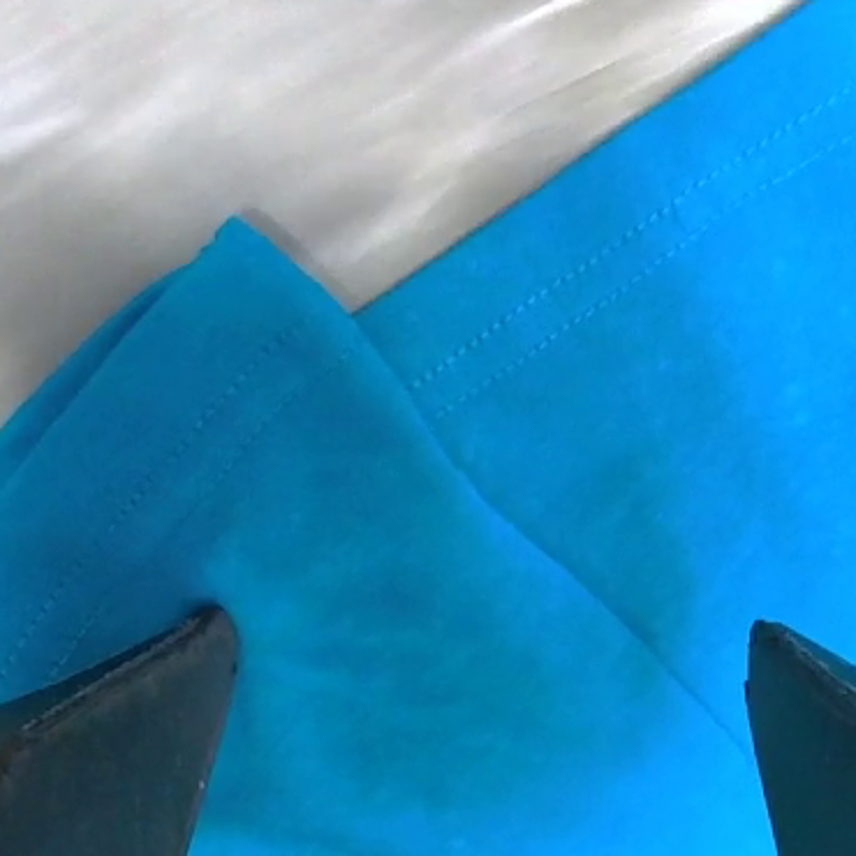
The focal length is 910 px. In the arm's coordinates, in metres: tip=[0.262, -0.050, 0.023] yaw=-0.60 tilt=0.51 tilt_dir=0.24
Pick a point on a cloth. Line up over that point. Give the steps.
Cloth: at (475, 547)
Going straight down, the gripper lands at: (465, 603)
Error right in the image: about 0.003 m
Error up in the image: about 0.010 m
Image right, in the arm's axes = (cos(yaw), sin(yaw)) = (cos(-0.60), sin(-0.60)) = (0.825, -0.565)
Image up, in the arm's axes = (-sin(yaw), cos(yaw)) = (0.565, 0.825)
Move = error right * image right + error up * image up = 0.003 * (0.825, -0.565) + 0.010 * (0.565, 0.825) = (0.008, 0.007) m
Goal = tip + move = (0.262, -0.050) + (0.008, 0.007) = (0.270, -0.043) m
Distance to move = sqrt(0.008^2 + 0.007^2) = 0.011 m
Lined up before the move (within 0.02 m)? 0.011 < 0.02, so yes
